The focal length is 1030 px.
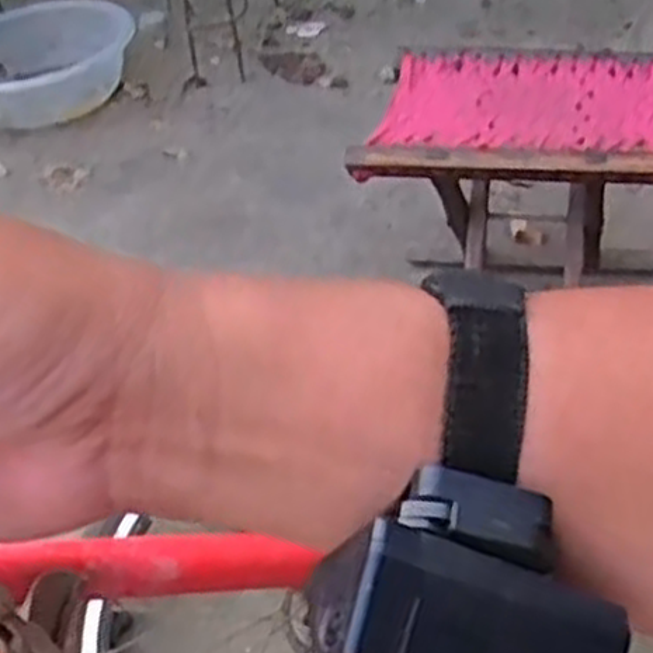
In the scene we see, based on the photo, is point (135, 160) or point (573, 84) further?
point (135, 160)

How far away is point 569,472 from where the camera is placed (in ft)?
0.821

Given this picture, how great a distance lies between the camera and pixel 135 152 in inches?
65.27

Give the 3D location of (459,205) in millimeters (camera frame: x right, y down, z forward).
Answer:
(145, -131, 1111)

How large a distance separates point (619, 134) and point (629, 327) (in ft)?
2.466

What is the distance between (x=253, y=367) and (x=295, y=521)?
4.3 centimetres

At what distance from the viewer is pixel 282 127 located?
1.674 m

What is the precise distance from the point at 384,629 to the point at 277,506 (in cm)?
5.6

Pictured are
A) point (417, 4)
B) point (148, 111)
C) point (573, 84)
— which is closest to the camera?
point (573, 84)

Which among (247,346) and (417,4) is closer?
(247,346)

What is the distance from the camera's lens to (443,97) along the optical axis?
3.472 ft

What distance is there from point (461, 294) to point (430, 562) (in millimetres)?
73

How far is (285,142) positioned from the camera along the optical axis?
162.2cm

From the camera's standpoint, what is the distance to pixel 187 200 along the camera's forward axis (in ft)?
4.879

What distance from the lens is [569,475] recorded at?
25.1 cm

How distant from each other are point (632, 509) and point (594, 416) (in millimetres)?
24

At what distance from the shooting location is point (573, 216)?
1.086 metres

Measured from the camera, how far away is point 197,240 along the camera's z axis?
1.395 meters

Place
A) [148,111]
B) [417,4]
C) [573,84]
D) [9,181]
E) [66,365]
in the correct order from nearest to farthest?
[66,365] < [573,84] < [9,181] < [148,111] < [417,4]

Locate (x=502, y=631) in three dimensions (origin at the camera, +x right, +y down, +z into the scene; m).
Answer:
(0.038, 0.066, 0.226)

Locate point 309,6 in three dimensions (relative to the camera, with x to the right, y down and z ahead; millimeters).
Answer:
(-36, -661, 2103)

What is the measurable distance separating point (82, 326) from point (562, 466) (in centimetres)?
11.8

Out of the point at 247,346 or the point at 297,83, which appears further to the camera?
the point at 297,83
